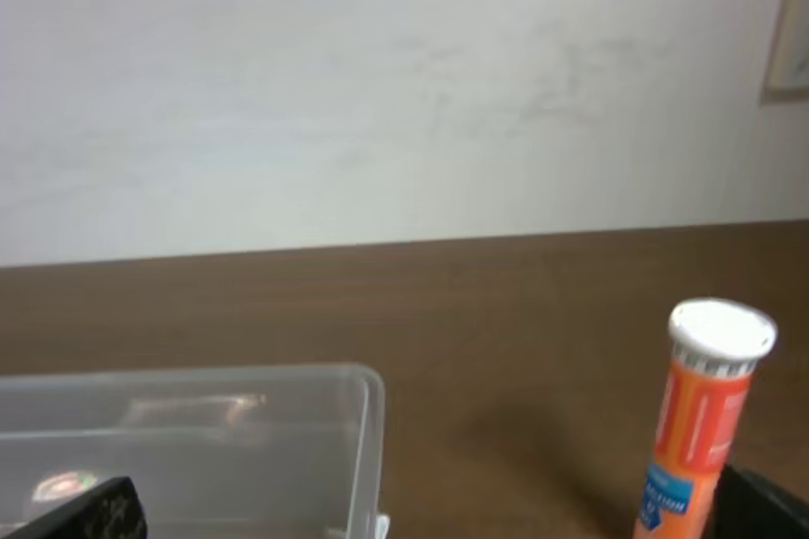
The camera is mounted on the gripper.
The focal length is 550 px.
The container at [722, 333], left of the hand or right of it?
right
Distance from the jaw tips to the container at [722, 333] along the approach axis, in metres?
around 0.100 metres
